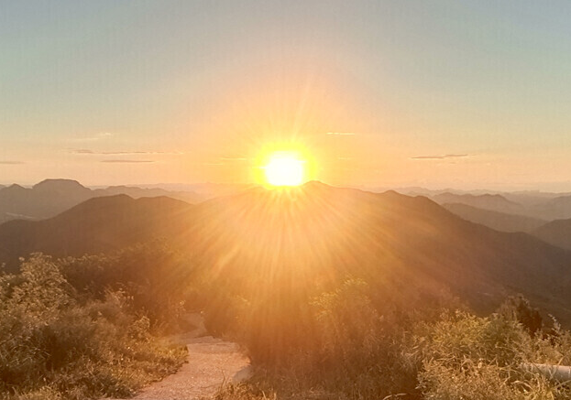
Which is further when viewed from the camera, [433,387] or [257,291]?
[257,291]

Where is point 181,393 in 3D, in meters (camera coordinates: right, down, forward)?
(-1.95, 3.60, 9.11)

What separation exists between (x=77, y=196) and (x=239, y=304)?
224ft

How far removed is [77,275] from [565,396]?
2003 centimetres

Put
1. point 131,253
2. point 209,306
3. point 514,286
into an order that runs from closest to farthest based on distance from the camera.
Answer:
point 209,306, point 131,253, point 514,286

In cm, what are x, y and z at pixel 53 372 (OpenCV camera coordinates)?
(-429, 317, 901)

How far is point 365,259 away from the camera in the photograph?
99.9 feet

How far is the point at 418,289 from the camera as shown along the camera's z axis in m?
21.6

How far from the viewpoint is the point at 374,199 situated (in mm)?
73756

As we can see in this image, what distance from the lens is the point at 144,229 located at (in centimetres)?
5056

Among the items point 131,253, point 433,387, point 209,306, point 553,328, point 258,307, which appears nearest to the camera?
point 433,387

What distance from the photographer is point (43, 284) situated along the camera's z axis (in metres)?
15.1

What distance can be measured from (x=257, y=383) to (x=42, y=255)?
12047 mm

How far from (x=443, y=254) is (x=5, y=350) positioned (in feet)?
190

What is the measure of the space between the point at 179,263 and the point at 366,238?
84.9 ft

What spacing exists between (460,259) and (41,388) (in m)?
60.3

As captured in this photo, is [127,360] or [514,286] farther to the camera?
[514,286]

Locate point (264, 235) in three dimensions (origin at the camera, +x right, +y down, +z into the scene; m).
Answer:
(-1.09, 1.81, 24.55)

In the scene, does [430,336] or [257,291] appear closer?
[430,336]

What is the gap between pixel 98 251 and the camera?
128 feet

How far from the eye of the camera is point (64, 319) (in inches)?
426

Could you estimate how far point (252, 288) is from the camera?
16062 millimetres

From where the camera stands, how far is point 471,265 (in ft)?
199
